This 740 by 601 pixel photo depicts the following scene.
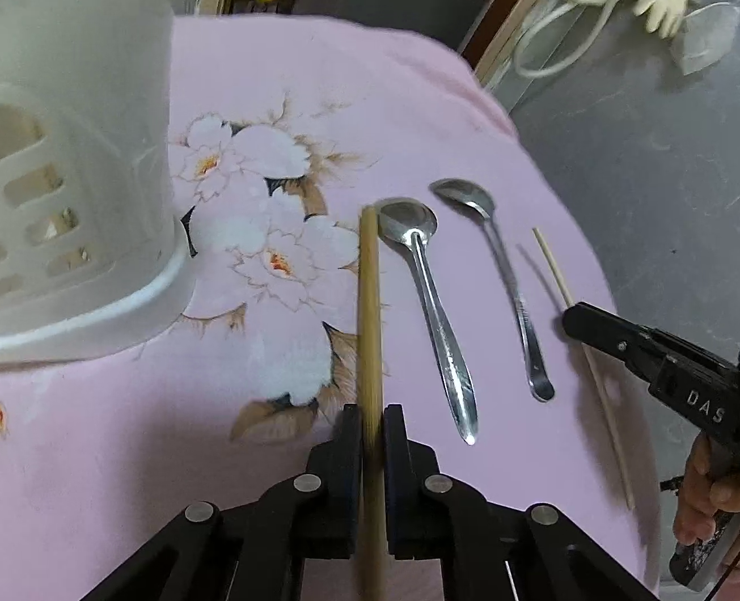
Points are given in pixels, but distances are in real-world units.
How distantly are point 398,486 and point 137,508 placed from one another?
0.089m

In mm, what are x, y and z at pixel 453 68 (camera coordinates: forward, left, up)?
(329, -96, 270)

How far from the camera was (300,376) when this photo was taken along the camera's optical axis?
125 millimetres

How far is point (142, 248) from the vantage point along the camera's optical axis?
0.289 feet

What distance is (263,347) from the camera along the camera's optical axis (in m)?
0.125

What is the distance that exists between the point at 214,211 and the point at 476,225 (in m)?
0.151

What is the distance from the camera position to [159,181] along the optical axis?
0.081 meters

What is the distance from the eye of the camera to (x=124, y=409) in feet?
0.317

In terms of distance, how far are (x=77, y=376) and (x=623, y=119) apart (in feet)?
3.116

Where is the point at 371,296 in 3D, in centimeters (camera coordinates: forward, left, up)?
(15.2, -0.1, 0.2)

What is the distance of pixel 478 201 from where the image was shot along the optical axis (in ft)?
0.691

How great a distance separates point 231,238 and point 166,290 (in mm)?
45

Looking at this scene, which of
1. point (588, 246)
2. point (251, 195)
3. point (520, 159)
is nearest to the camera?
point (251, 195)

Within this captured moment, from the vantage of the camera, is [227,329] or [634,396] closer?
[227,329]

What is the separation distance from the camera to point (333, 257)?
6.29 inches

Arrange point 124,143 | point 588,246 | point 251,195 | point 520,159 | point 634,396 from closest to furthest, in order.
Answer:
point 124,143
point 251,195
point 634,396
point 588,246
point 520,159

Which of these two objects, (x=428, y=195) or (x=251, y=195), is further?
(x=428, y=195)

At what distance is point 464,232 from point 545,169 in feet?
2.631

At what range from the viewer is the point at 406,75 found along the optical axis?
295 millimetres

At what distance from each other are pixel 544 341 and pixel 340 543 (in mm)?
162

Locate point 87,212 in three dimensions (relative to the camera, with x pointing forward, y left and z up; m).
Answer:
(0.063, 0.069, 0.023)

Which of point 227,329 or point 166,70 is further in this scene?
point 227,329

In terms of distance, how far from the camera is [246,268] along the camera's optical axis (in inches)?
5.49
